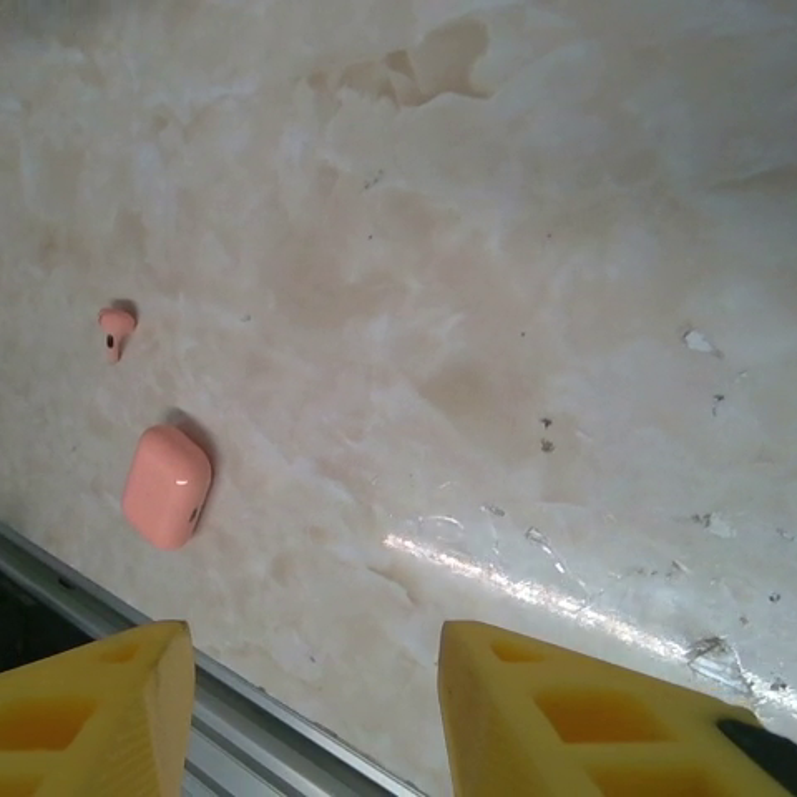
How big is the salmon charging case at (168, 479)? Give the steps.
Physical span ≈ 5.7 cm
Opposite edges: (148, 540), (184, 433)
Span in pixels = sqrt((184 - 148)^2 + (540 - 433)^2) = 113 px
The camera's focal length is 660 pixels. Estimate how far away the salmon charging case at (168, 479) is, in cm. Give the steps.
Distance from the camera = focal length * physical span / span in pixels = 660 * 5.7 / 113 = 33.3 cm
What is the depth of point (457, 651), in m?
0.08
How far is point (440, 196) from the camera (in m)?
0.23
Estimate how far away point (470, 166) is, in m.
0.23
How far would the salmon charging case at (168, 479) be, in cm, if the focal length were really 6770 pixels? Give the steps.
Distance from the camera = focal length * physical span / span in pixels = 6770 * 5.7 / 113 = 341.5 cm
